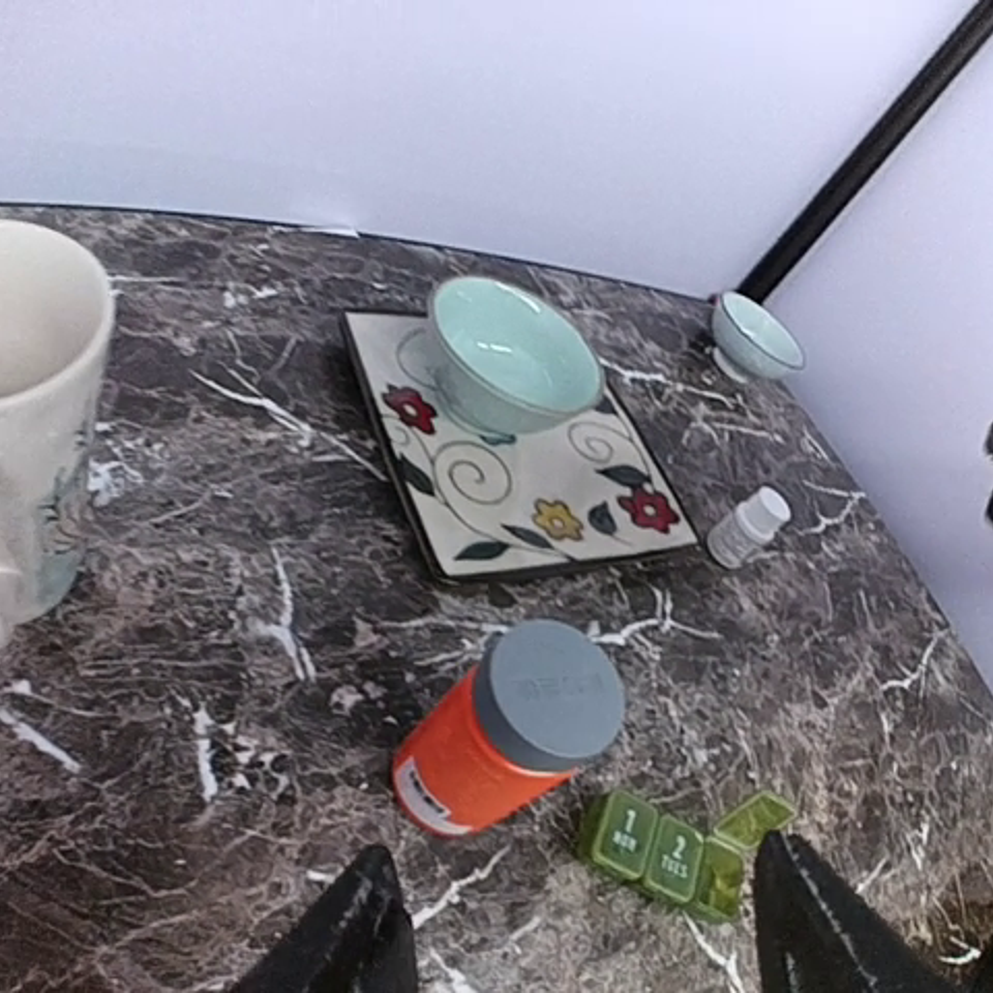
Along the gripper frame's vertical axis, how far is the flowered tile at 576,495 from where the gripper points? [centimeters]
Down: 9.6 cm
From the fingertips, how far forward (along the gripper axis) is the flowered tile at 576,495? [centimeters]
About 35.7 cm
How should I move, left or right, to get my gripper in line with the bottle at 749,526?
Right
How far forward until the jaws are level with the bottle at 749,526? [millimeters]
About 373 mm
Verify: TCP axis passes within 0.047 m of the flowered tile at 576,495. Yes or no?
No
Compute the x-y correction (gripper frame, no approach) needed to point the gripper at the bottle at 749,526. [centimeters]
Right: 12.1 cm and down: 12.6 cm
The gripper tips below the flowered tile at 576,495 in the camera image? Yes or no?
Yes
